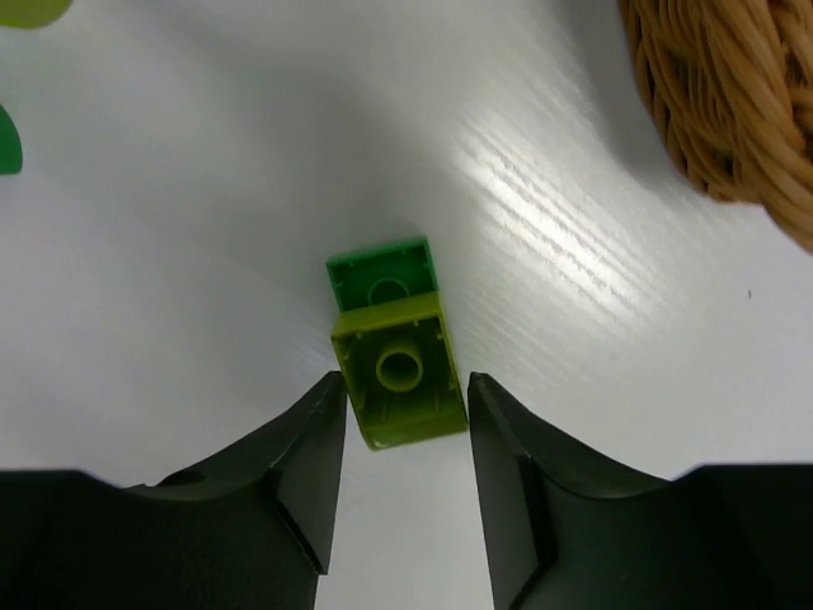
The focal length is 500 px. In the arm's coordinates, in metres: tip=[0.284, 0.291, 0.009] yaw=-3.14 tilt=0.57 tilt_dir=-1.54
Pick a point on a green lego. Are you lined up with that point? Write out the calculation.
Green lego: at (390, 272)
Going straight down, the gripper lands at: (406, 383)
Gap right in the image ≈ -0.005 m
Gap up in the image ≈ 0.030 m
Image right, in the arm's axes = (cos(yaw), sin(yaw)) = (cos(-3.14), sin(-3.14)) = (-1.000, -0.002)
Image up, in the arm's axes = (-sin(yaw), cos(yaw)) = (0.002, -1.000)
Move = gap right × image right + gap up × image up = -0.005 × (-1.000, -0.002) + 0.030 × (0.002, -1.000) = (0.005, -0.030) m
Target = tip + move = (0.284, 0.291) + (0.005, -0.030) = (0.289, 0.261) m
Length of the move = √(0.005² + (-0.030)²) = 0.030 m
Lined up (within 0.02 m)? 0.030 ≥ 0.02, so no
